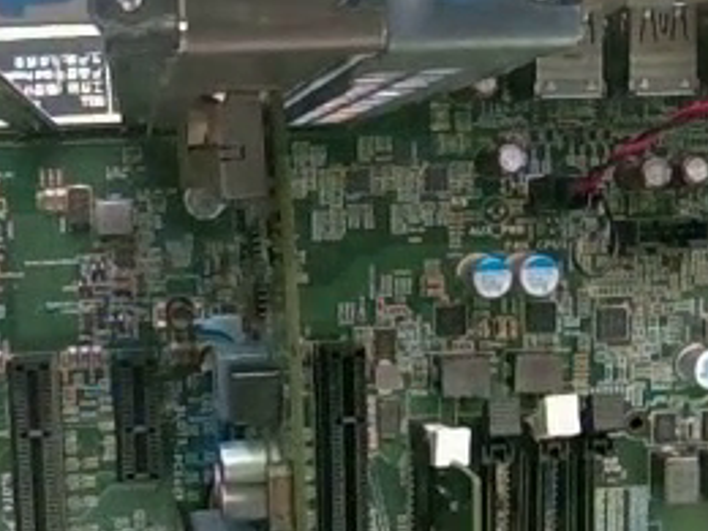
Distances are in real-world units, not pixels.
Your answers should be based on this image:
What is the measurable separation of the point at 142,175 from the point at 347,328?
52 mm

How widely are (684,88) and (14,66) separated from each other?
0.139 metres

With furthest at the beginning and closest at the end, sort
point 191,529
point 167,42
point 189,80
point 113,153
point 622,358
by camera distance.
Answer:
point 622,358 > point 113,153 > point 191,529 > point 189,80 > point 167,42

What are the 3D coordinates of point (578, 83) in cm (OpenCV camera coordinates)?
(4.2, -3.4, 21.3)

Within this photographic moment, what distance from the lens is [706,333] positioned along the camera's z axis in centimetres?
23.5

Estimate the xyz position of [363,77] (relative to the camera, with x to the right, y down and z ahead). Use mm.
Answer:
(1, -21, 125)

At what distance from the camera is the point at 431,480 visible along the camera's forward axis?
0.704 ft

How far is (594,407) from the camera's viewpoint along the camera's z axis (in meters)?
0.214

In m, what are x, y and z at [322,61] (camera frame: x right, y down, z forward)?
(-0.004, -0.022, 0.116)

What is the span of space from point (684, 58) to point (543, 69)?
0.027 meters

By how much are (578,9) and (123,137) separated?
0.390 ft

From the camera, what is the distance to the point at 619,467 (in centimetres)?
23.3

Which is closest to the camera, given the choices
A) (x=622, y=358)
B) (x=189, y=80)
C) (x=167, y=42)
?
(x=167, y=42)

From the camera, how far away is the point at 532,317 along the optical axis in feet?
0.747

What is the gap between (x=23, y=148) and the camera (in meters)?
0.207

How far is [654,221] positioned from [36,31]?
0.505ft

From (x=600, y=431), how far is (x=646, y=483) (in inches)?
1.12

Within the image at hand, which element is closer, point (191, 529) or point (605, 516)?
point (191, 529)

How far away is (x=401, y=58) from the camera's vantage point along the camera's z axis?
115 mm

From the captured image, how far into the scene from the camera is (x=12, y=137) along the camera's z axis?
0.205 m

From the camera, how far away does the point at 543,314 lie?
228 mm

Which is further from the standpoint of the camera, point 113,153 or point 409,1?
point 113,153
